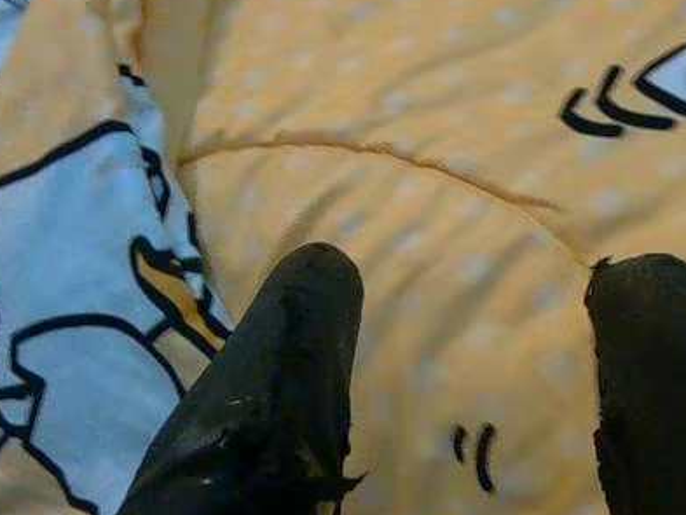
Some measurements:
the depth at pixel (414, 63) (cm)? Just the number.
31.5

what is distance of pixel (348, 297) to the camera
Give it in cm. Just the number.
10.0

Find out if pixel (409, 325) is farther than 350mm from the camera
no

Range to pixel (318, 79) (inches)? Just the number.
13.0

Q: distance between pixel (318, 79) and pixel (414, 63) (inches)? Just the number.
1.8

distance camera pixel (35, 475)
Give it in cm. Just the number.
34.6

